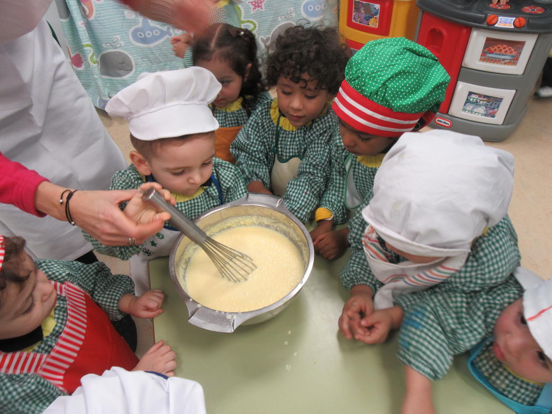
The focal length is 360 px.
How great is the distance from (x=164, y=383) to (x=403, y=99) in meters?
0.72

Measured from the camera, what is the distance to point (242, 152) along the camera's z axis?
123 centimetres

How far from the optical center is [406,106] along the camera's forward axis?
0.79m

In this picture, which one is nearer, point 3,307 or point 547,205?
point 3,307

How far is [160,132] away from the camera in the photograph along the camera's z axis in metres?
0.79

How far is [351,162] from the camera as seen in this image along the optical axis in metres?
1.02

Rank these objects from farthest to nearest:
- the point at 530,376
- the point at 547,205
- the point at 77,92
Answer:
the point at 547,205 → the point at 77,92 → the point at 530,376

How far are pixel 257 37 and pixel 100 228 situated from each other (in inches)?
84.0

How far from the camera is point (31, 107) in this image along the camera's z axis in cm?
89

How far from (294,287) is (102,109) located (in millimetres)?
2243

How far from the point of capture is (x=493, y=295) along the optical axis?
0.67 meters

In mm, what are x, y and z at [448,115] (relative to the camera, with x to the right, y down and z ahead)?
(993, -524, 2053)

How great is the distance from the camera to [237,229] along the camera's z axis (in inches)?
37.1

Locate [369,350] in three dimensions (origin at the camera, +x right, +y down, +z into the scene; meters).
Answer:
(0.19, 0.29, 0.74)

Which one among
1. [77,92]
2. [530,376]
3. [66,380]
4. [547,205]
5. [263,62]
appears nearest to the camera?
[530,376]

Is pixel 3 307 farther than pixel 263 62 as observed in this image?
No

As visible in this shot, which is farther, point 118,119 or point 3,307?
point 118,119

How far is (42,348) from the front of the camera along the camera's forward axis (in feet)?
2.40

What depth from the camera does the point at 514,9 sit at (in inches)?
64.5

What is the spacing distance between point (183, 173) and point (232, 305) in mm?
343

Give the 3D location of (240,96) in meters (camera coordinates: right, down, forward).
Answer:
(-0.14, -0.43, 1.39)

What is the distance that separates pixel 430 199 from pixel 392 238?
9cm

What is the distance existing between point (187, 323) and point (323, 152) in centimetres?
64
